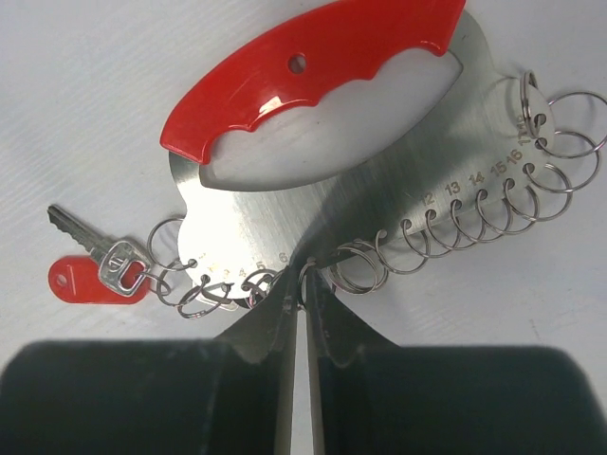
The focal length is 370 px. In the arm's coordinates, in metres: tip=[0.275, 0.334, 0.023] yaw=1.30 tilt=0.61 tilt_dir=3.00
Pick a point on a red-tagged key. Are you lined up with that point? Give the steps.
Red-tagged key: pixel (74, 283)
Where the gripper would land if lowered straight down: (301, 275)
Error right in the picture ≈ -0.105 m
Error up in the picture ≈ -0.010 m
Picture right, in the arm's axes = (cos(yaw), sin(yaw)) = (cos(1.30), sin(1.30)) = (0.267, 0.964)
Picture up, in the arm's axes = (-sin(yaw), cos(yaw)) = (-0.964, 0.267)
Move = error right * picture right + error up * picture up = -0.105 * (0.267, 0.964) + (-0.010) * (-0.964, 0.267) = (-0.018, -0.104) m
Target = tip + move = (0.275, 0.334) + (-0.018, -0.104) = (0.257, 0.230) m
Distance to move = sqrt((-0.018)^2 + (-0.104)^2) = 0.106 m
Lined up (within 0.02 m)? 0.106 >= 0.02, so no
